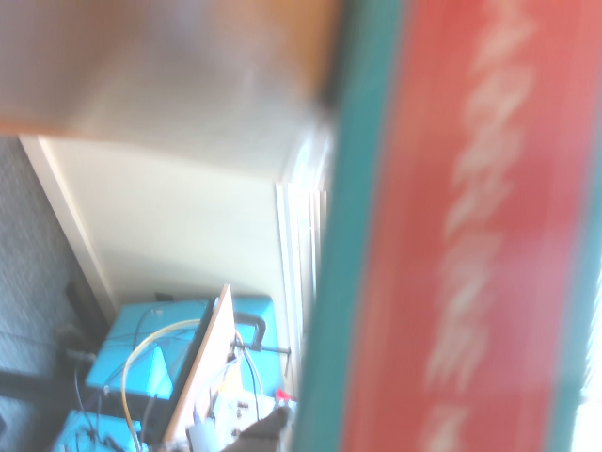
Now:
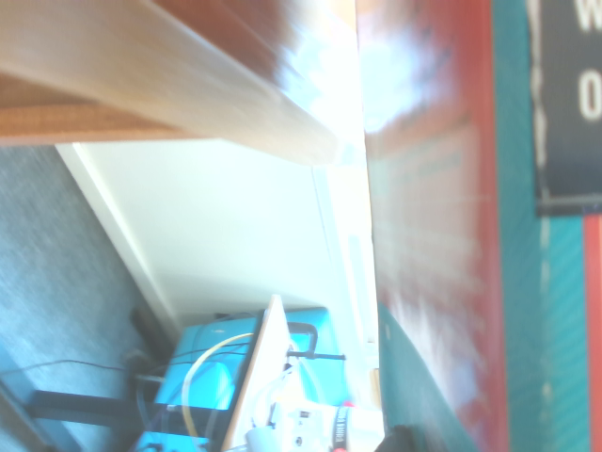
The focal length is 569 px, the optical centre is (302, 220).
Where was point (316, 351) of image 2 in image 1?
[262, 344]
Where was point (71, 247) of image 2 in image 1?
[10, 214]
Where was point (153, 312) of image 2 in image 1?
[91, 286]
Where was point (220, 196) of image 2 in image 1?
[174, 177]
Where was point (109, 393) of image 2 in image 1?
[37, 367]
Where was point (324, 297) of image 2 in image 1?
[269, 284]
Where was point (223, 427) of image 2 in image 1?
[163, 418]
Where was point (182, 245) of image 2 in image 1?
[128, 222]
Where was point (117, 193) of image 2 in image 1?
[64, 162]
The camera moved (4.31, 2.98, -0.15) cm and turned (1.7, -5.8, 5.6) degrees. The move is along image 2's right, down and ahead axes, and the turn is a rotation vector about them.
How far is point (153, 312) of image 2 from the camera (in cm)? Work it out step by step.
Same point in image 1: (91, 286)
Lens distortion: small
Corrected for the turn = (91, 286) rotated by (-1.7, 5.8, -5.6) degrees = (161, 318)
Shift in x = 161 - 153 = 8 px, too small to triangulate
Depth ~ 273.7 cm
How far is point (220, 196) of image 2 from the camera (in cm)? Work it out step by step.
Same point in image 1: (174, 177)
Lens distortion: small
Corrected for the turn = (174, 177) rotated by (-1.7, 5.8, -5.6) degrees = (231, 204)
Shift in x = 231 - 220 = 11 px
Pixels from centre = 231 - 302 = -71 px
Depth = (focal length * move right - pixels from centre * move ahead) / shift = (569 * 4.31 - (-71) * (-0.15)) / 11 = (2452.39 - 10.65) / 11 = 2441.74 / 11 = 222.0 cm
